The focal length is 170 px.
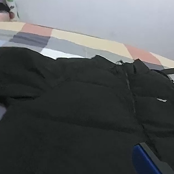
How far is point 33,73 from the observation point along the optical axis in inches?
16.08

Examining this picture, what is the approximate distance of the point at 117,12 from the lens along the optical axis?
1.762 meters

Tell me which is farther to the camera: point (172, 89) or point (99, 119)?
point (172, 89)

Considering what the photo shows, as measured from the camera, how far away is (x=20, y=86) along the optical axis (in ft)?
1.221

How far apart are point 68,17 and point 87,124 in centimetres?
173.9

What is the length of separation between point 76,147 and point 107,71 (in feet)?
1.033

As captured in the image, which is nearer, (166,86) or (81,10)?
(166,86)

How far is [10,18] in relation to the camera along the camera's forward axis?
1687 mm

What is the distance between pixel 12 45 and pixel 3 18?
1146 mm

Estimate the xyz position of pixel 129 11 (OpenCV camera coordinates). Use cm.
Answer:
(50.2, -84.6, 174.5)

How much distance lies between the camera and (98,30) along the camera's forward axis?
6.198 ft

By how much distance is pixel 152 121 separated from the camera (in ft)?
1.237

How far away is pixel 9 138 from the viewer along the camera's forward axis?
25.8 centimetres

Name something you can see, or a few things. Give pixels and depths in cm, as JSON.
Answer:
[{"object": "black padded jacket", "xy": [79, 123], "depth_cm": 32.3}]

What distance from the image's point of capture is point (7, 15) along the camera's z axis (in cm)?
160.7

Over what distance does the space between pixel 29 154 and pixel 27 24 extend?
3.158 feet

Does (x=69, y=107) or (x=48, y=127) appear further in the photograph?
(x=69, y=107)

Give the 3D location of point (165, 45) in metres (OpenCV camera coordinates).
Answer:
(0.971, -0.518, 1.904)
